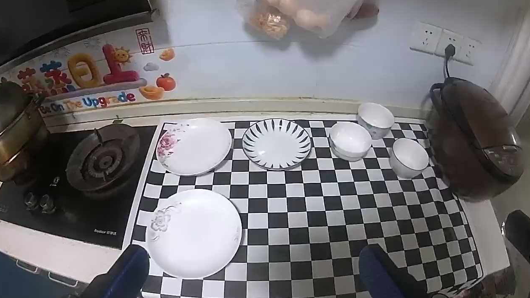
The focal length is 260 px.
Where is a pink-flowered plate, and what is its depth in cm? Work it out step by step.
Location: (194, 146)
Endpoints: (156, 152), (232, 142)
Size in pixels = √((232 - 156)² + (152 - 142)²) = 77 px
Actual size ≈ 20.9 cm
Distance = focal length · actual size / size in pixels = 260 · 20.9 / 77 = 70.6 cm
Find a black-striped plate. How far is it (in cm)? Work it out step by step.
Location: (278, 144)
Endpoints: (242, 144), (311, 144)
Size in pixels = 311 - 242 = 69 px
Actual size ≈ 18.4 cm
Distance = focal length · actual size / size in pixels = 260 · 18.4 / 69 = 69.3 cm
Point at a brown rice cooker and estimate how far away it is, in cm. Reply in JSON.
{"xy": [472, 154], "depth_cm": 45.3}
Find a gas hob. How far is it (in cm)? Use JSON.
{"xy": [100, 164], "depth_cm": 63.9}
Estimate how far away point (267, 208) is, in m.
0.577
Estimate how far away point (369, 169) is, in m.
0.635
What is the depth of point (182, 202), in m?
0.575
